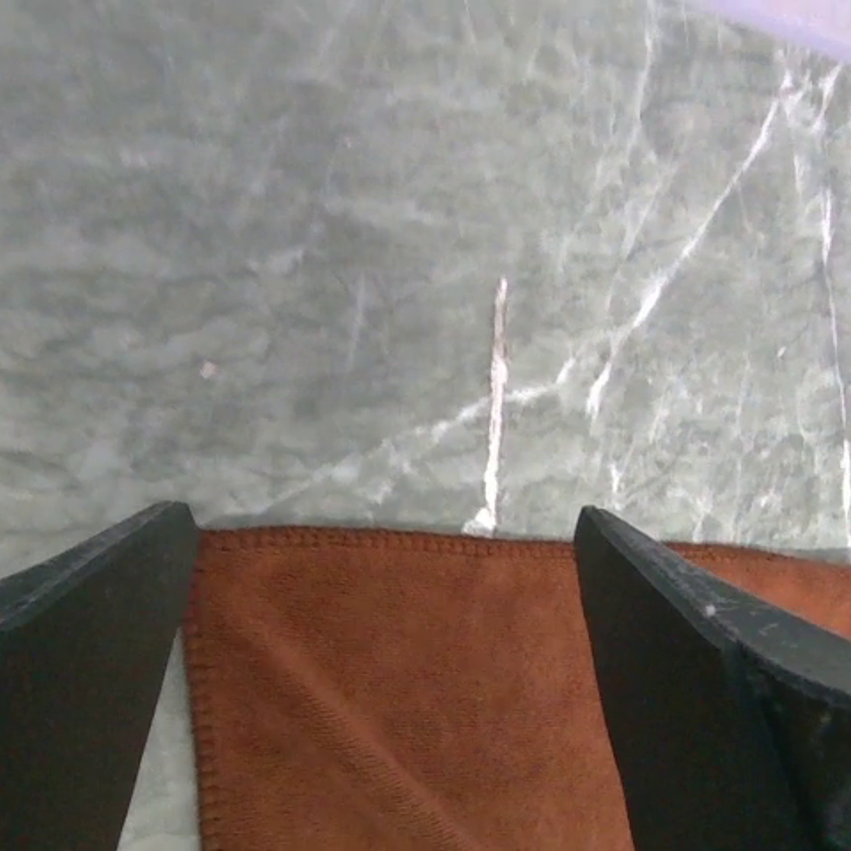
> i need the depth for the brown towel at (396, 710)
0.244 m
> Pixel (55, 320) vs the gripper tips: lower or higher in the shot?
higher
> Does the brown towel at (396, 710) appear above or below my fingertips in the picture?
below
